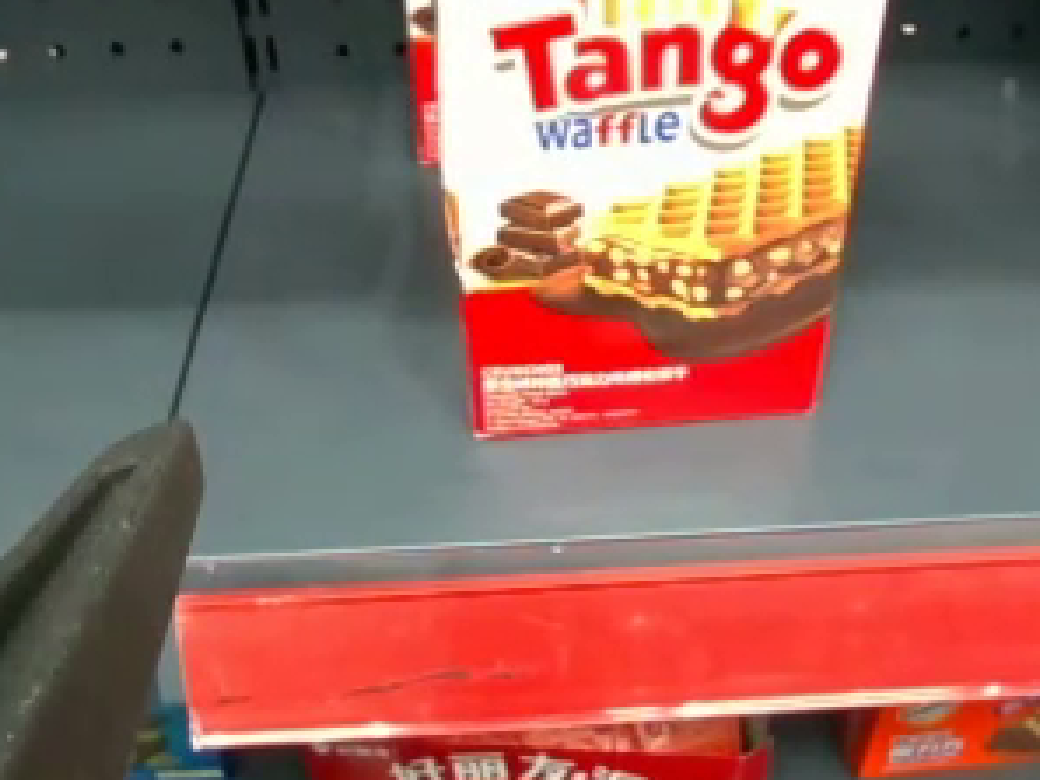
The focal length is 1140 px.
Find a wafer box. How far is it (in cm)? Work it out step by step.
Location: (653, 131)
Opposite edges: (439, 152), (863, 152)
Size in pixels = 863 - 439 = 424 px
Actual size ~ 9.9 cm
Distance = focal length * actual size / size in pixels = 1140 * 9.9 / 424 = 26.6 cm
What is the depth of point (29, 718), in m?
0.08
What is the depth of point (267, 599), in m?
0.28
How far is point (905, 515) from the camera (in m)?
0.29
